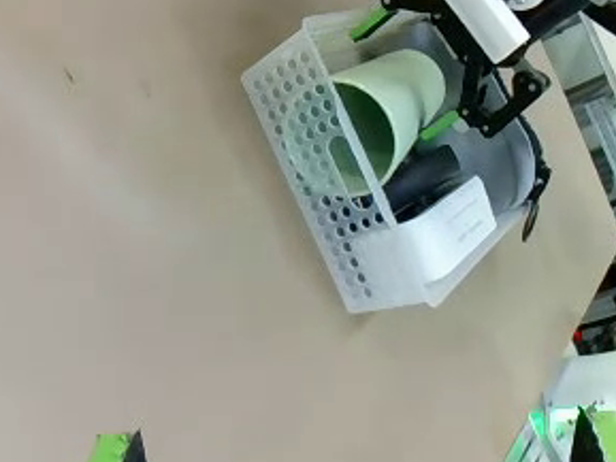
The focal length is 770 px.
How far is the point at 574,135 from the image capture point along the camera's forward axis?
1122mm

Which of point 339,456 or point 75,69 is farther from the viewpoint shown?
point 339,456

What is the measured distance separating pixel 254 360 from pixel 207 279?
0.195ft

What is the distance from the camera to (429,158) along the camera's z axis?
23.54 inches

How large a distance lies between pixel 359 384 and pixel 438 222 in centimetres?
13.1

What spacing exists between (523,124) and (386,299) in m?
0.230

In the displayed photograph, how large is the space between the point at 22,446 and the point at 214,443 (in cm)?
12.4

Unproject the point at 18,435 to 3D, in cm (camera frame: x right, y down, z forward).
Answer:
(-13.9, 9.7, 34.1)

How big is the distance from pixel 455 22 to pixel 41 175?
0.931ft

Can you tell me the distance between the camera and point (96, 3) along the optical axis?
46.2cm

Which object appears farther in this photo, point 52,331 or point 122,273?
point 122,273

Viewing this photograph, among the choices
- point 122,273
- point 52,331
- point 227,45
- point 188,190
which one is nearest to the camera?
point 52,331

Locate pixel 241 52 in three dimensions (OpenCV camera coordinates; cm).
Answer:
(-4.9, -13.3, 56.1)

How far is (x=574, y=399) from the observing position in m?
1.077

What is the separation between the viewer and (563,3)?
1.459 ft

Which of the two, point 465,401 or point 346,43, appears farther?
point 465,401

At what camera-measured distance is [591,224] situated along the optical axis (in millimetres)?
1057

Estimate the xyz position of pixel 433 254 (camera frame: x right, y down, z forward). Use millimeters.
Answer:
(86, 16, 523)

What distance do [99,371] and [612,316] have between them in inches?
90.06

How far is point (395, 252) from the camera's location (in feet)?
1.698

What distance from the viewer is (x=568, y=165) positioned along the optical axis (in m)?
1.048

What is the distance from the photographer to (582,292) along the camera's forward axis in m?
0.957

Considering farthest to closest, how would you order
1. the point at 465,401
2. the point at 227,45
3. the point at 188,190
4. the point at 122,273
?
the point at 465,401 > the point at 227,45 > the point at 188,190 > the point at 122,273
